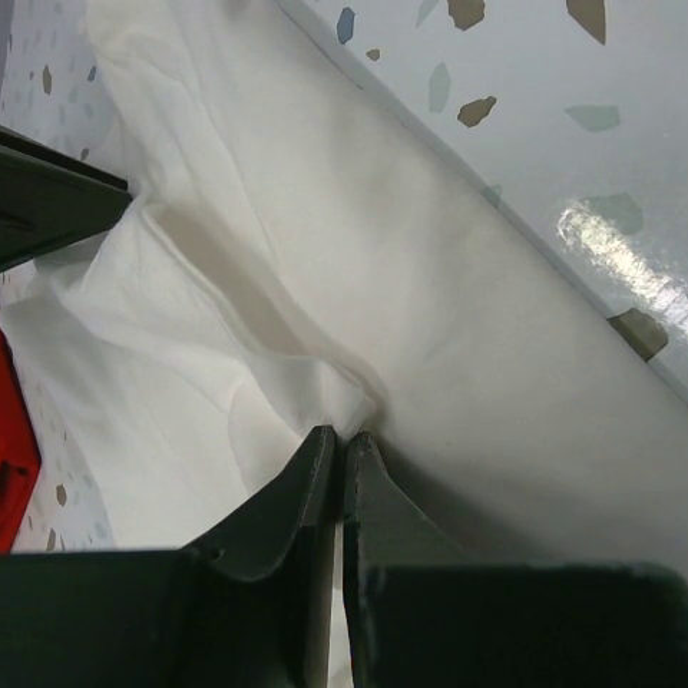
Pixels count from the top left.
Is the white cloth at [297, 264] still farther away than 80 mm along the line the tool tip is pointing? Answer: no
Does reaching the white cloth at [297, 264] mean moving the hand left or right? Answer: Relative to the end effector, the white cloth at [297, 264] falls on the left.
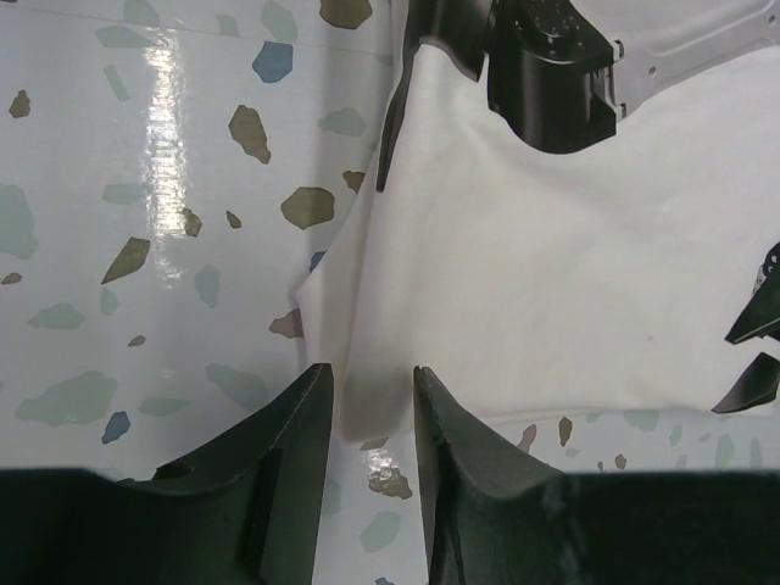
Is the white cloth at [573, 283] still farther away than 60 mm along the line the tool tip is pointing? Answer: no
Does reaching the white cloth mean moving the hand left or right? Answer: Relative to the end effector, the white cloth falls on the right.
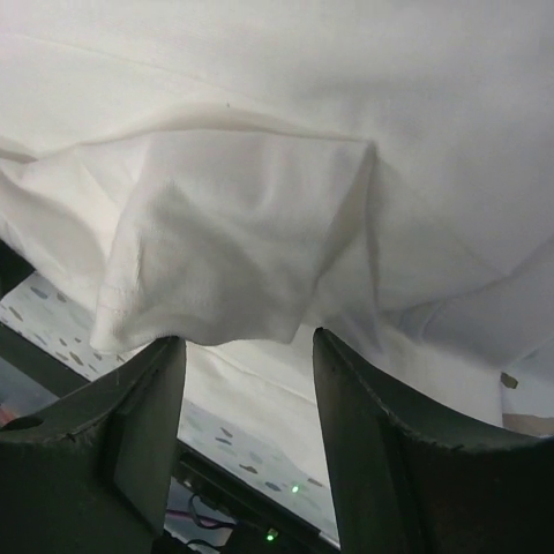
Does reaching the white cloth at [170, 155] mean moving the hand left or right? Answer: Relative to the end effector, the white cloth at [170, 155] falls on the left.
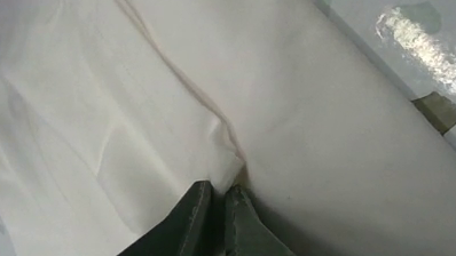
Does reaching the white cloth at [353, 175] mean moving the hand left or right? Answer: Relative to the end effector, the white cloth at [353, 175] falls on the right.
